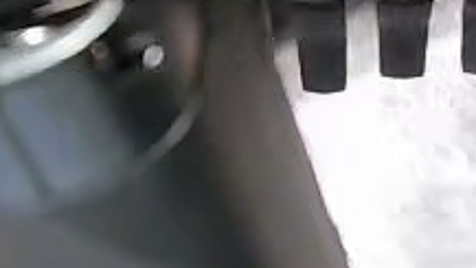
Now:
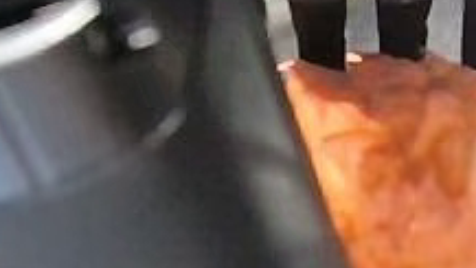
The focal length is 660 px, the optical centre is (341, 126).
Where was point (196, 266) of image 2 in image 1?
on the gripper
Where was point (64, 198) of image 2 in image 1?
on the gripper
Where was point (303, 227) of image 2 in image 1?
on the gripper
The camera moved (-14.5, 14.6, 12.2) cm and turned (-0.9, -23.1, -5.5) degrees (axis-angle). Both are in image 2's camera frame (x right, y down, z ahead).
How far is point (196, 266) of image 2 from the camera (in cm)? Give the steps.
Same point in image 1: it moves with the camera, so can't triangulate
Depth by eye ≈ 5.1 cm
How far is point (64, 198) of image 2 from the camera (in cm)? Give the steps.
Same point in image 1: it moves with the camera, so can't triangulate
Depth by eye ≈ 4.5 cm
